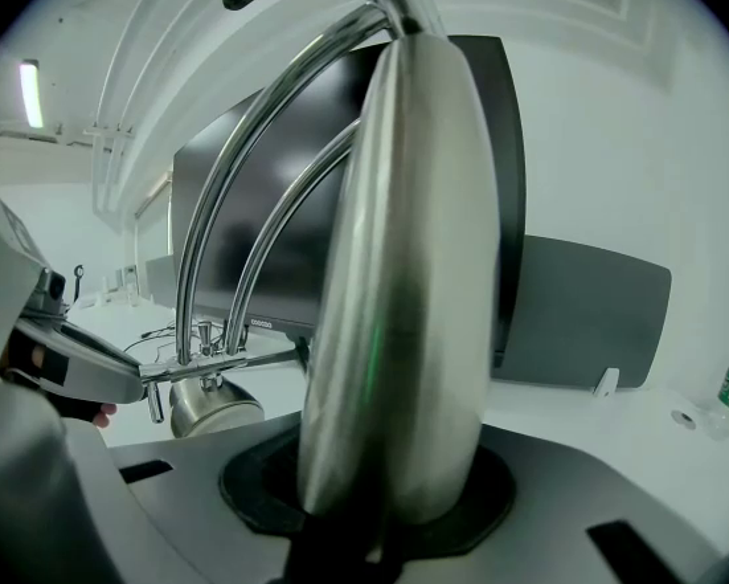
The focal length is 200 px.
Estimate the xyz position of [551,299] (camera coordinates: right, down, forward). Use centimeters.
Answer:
(28.2, 0.7, 23.6)

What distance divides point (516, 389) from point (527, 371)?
0.037 metres

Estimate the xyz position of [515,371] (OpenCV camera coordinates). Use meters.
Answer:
(0.254, 0.130, 0.271)

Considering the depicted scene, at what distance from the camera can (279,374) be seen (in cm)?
31.7

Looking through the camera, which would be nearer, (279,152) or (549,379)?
(279,152)

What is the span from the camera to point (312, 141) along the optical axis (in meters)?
0.194

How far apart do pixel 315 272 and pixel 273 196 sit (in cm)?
11.2

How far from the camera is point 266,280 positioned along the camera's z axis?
25.5 centimetres

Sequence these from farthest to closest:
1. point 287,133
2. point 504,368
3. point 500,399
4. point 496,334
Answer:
point 504,368
point 500,399
point 287,133
point 496,334

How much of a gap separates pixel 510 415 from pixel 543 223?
0.318 metres

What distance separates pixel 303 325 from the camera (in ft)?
0.807

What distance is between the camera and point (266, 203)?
231 millimetres

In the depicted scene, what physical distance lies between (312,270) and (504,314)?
0.204 m

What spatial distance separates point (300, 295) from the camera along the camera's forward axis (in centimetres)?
23.9

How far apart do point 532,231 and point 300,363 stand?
1.537 feet

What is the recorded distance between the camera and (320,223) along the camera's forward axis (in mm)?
211

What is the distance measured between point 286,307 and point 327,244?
0.102 meters

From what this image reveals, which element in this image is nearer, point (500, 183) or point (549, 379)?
point (500, 183)

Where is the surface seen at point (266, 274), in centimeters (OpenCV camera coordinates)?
(-13.1, -2.4, 25.3)

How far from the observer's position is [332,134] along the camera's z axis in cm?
18.5

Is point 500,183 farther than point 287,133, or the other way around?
point 287,133

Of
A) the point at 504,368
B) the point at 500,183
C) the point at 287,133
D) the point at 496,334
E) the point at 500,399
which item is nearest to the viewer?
the point at 500,183

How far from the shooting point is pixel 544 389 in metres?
0.246
